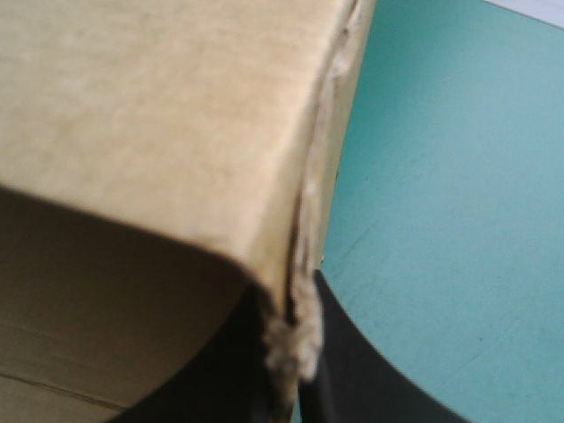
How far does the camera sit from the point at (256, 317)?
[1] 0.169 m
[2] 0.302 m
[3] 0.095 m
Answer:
[3]
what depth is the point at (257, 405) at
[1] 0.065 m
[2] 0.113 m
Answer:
[1]
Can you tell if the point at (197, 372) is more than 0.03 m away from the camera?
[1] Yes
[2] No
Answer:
[1]
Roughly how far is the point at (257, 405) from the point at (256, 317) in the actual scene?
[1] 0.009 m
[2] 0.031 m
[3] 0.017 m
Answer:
[2]
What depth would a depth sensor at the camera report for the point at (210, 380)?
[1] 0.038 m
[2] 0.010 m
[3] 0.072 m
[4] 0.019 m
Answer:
[3]
